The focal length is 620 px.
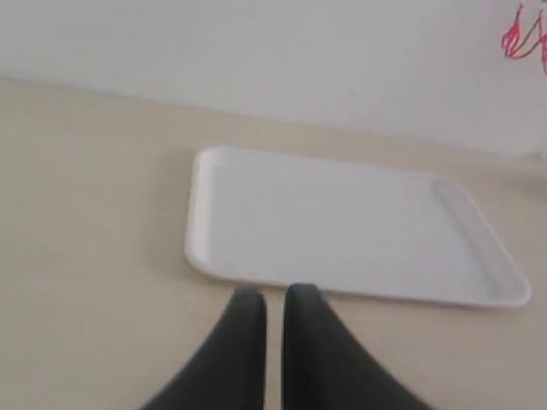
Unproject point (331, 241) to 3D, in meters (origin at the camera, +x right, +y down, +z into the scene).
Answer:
(0.046, 0.029, 0.498)

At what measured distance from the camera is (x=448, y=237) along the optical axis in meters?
0.536

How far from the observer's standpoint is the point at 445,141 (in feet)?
2.329

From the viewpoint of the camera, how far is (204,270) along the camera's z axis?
0.436m

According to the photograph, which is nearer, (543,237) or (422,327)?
(422,327)

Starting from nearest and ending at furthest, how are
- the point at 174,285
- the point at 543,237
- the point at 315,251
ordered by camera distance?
the point at 174,285 < the point at 315,251 < the point at 543,237

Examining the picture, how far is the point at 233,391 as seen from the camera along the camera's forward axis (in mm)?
78

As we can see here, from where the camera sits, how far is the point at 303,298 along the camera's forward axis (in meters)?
0.110

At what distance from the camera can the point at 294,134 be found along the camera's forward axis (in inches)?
26.24

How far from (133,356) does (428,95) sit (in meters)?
0.452

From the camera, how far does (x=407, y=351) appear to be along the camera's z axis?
408mm

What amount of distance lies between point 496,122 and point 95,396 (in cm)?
53.5

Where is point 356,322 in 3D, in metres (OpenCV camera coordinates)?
(0.056, 0.079, 0.423)

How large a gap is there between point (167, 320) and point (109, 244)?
0.087m

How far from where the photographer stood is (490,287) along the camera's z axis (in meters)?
0.482

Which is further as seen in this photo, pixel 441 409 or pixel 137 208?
pixel 137 208

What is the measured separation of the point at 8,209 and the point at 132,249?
0.099 m

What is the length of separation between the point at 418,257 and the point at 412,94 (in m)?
0.243

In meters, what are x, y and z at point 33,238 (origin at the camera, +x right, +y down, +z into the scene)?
(-0.167, 0.023, 0.437)

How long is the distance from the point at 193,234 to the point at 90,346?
0.420 ft

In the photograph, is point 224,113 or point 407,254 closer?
point 407,254

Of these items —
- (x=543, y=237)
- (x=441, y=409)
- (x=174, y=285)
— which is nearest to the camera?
(x=441, y=409)

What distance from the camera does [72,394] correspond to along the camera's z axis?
0.333 m
